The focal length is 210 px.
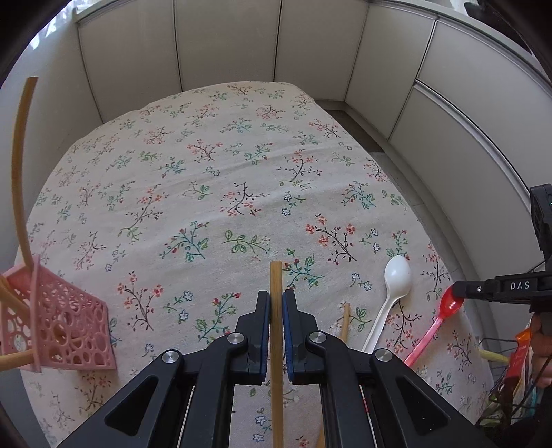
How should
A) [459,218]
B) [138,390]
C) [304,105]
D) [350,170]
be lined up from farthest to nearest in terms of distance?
[459,218]
[304,105]
[350,170]
[138,390]

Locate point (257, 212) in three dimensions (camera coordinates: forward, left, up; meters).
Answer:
(0.220, 0.021, 0.030)

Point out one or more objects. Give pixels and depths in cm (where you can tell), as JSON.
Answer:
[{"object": "floral tablecloth", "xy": [214, 179], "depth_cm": 24.5}, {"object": "pink perforated holder", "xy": [66, 331]}, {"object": "bamboo chopstick", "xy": [276, 345], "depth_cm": 11.5}, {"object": "red plastic spoon", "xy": [449, 307], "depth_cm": 16.5}]

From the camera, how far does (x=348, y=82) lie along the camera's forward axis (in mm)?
827

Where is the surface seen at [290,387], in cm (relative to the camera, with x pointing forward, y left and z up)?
(14.3, -1.1, -11.8)

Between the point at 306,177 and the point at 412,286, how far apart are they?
180 millimetres

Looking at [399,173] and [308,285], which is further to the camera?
[399,173]

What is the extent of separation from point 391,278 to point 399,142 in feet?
2.623

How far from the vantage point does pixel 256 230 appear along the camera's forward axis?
210 mm

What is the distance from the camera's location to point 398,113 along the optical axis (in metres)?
0.642

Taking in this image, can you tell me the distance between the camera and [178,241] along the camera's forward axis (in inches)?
7.76

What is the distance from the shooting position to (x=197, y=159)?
0.859 ft

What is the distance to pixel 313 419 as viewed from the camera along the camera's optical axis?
0.130 meters

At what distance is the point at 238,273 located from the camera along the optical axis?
0.187m

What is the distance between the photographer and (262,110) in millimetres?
334

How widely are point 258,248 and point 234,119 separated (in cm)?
24.8

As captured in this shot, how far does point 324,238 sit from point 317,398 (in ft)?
0.500

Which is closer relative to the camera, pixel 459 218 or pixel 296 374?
pixel 296 374
